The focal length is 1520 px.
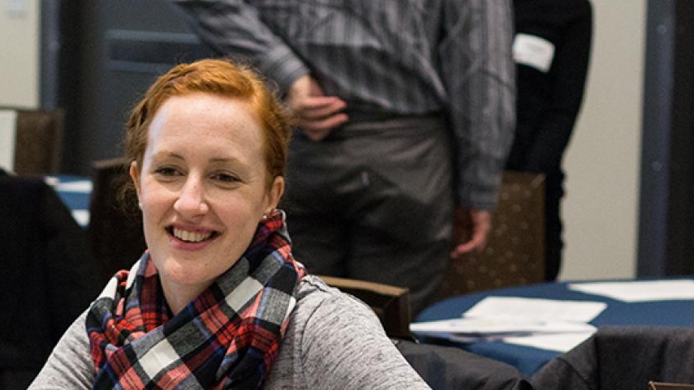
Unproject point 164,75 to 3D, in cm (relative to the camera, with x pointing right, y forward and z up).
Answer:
(-25, 211, 17)

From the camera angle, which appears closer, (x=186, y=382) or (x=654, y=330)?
(x=186, y=382)

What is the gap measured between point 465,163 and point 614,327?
1.28 metres

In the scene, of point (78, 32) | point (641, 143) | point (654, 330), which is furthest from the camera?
point (78, 32)

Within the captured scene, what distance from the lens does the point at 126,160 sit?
2.21 m

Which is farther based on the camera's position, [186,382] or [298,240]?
[298,240]

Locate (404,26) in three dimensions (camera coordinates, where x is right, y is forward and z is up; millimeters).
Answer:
(126, 3362, 371)

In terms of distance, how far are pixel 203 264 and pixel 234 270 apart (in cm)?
4

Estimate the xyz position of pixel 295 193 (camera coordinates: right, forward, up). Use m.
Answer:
(-0.12, 3.37, 0.00)

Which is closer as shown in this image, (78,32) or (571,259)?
(571,259)

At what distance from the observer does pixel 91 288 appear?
11.5 feet

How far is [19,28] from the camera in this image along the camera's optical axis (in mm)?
8338

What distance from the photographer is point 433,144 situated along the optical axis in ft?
11.4

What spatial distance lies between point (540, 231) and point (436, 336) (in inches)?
48.6

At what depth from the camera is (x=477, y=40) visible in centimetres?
349

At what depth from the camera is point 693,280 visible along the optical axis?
3.78 meters

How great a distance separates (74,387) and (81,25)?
6.37 m

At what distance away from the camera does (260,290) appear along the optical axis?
6.52ft

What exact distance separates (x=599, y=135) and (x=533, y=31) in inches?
49.5

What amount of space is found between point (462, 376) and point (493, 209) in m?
1.58

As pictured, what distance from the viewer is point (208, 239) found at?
2021 millimetres

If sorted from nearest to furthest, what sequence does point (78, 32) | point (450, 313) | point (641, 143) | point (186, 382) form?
point (186, 382), point (450, 313), point (641, 143), point (78, 32)

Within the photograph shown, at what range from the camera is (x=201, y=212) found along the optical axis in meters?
1.99
